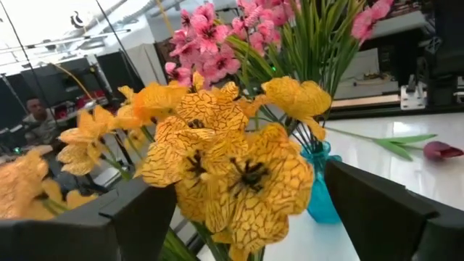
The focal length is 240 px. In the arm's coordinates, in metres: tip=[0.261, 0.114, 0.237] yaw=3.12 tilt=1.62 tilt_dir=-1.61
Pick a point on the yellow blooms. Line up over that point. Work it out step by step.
Yellow blooms: at (217, 167)
Where the gripper would land: (255, 173)
Gap right in the image ≈ -0.012 m
Gap up in the image ≈ -0.017 m, ignoring height (the point only appears above the landing spot because of the viewpoint)
Image right, in the arm's axes = (cos(yaw), sin(yaw)) = (cos(3.12), sin(3.12)) = (-1.000, 0.022)
Image up, in the arm's axes = (-sin(yaw), cos(yaw)) = (-0.022, -1.000)
Move = gap right * image right + gap up * image up = -0.012 * (-1.000, 0.022) + (-0.017) * (-0.022, -1.000) = (0.012, 0.017) m
New position = tip + move = (0.261, 0.114) + (0.012, 0.017) = (0.273, 0.131) m
Length of the move = sqrt(0.012^2 + 0.017^2) = 0.021 m
Lined up before the move (within 0.02 m)? 0.021 >= 0.02, so no
